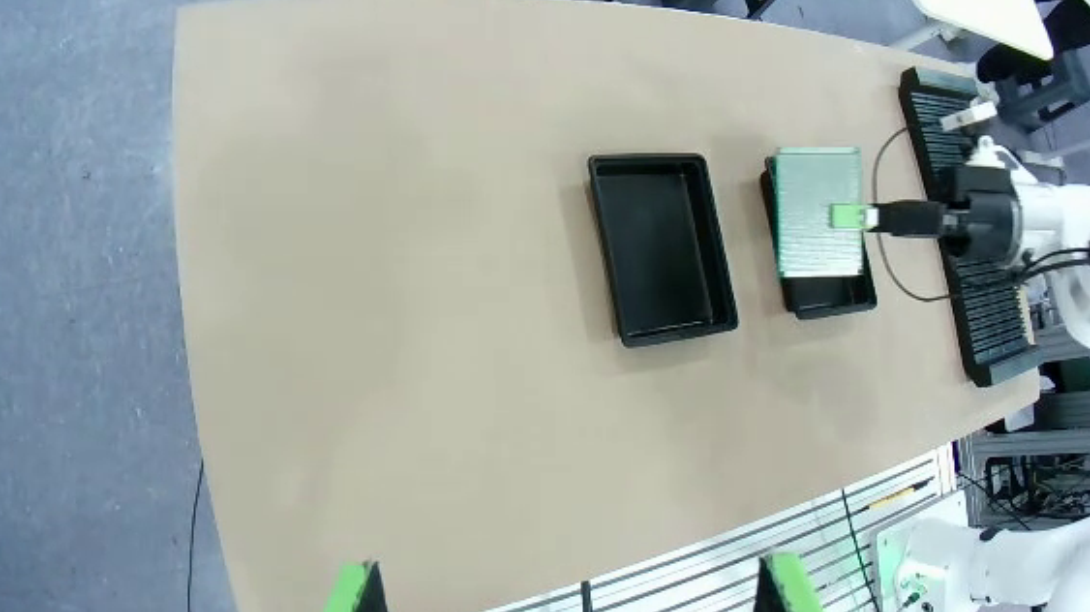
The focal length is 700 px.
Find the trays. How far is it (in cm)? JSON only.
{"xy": [663, 248], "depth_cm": 71.0}
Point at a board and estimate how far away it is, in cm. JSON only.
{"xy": [812, 196], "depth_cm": 60.1}
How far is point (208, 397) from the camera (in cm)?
51.5
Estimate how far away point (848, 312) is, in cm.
77.8
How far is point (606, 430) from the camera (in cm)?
66.3
